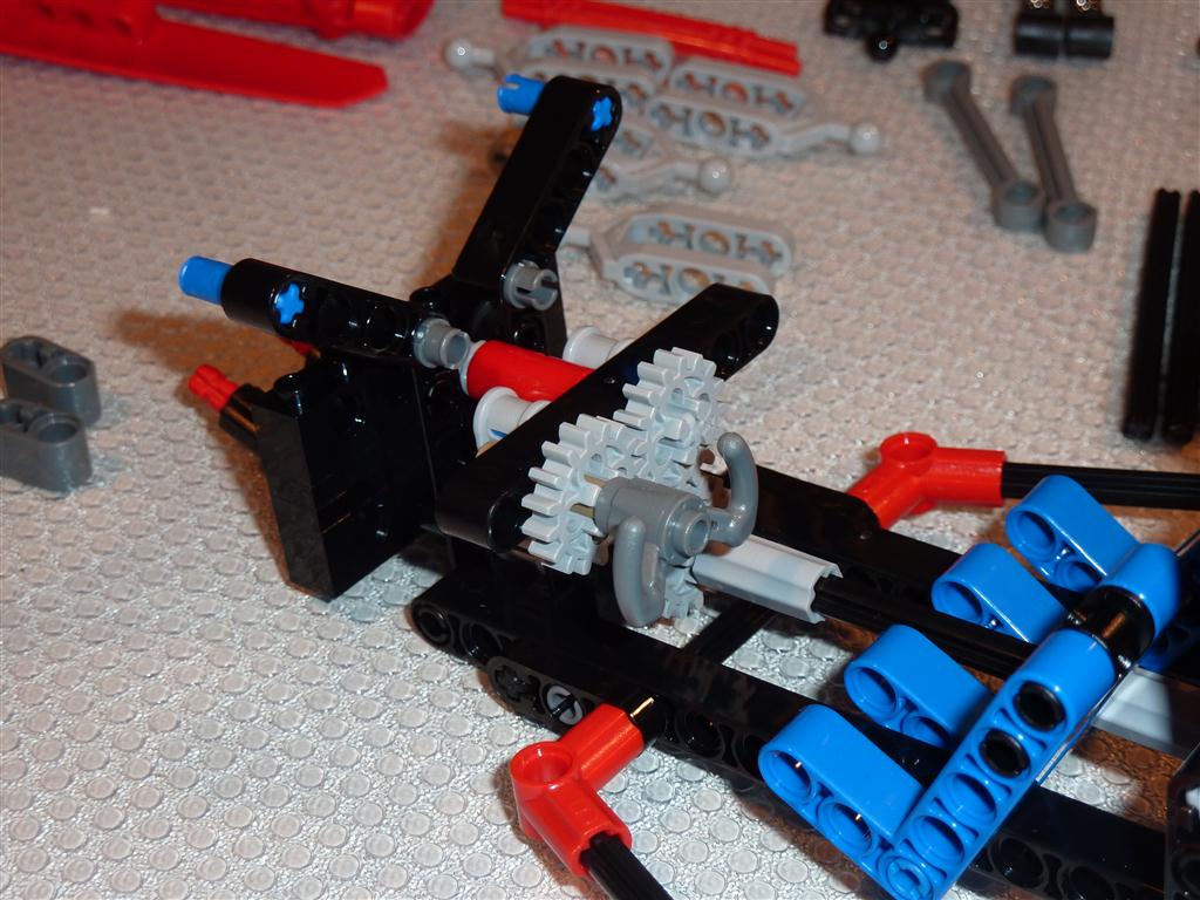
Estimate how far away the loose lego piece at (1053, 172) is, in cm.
35.6
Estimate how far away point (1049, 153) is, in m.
0.35
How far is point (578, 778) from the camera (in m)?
0.23
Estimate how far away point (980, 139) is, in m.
0.36
